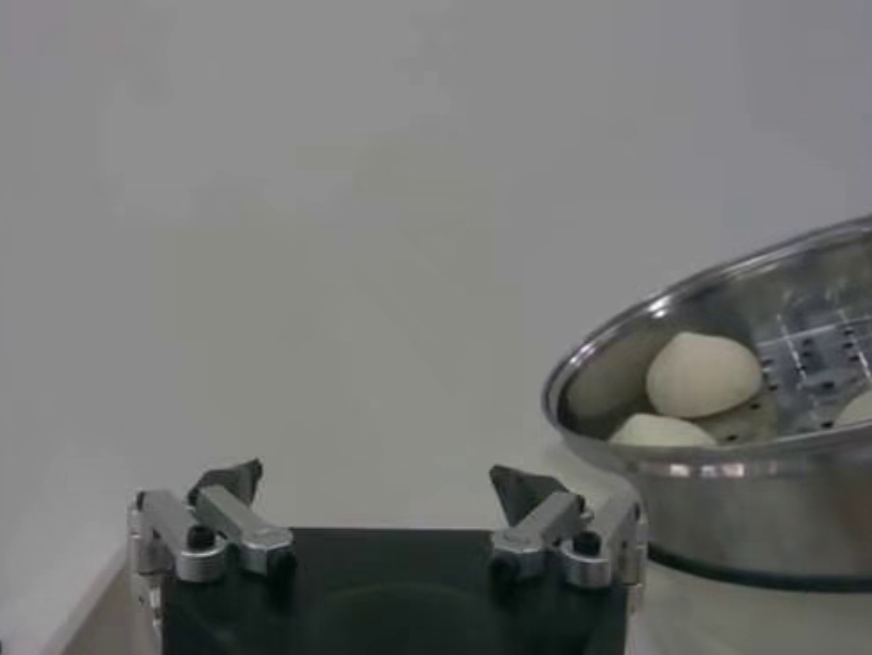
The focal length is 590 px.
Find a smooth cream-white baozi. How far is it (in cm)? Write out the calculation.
Location: (702, 378)
Edge pixels: (703, 335), (703, 415)
Apparent span = 415 - 335 = 80 px
Real span: about 5.9 cm
Depth = focal length * real span / apparent span = 590 * 5.9 / 80 = 43.5 cm
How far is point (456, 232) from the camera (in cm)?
64.8
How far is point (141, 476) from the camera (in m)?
0.66
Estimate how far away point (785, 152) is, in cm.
64.4
